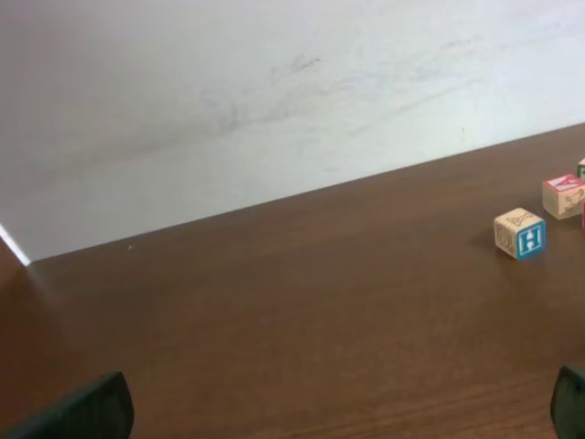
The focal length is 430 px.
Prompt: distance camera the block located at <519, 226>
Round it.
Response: 37 cm

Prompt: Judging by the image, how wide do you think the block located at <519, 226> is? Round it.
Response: 4 cm

